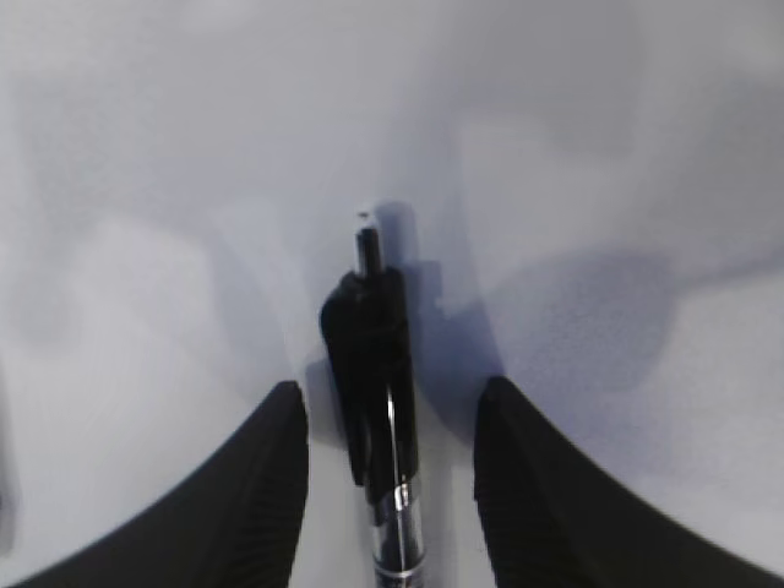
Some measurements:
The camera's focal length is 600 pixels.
What is the full left/right, up/down, forward/back move of the jaws toward the pen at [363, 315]? In centimetres, please. -> left: 0.4 / up: 2.2 / back: 0.7
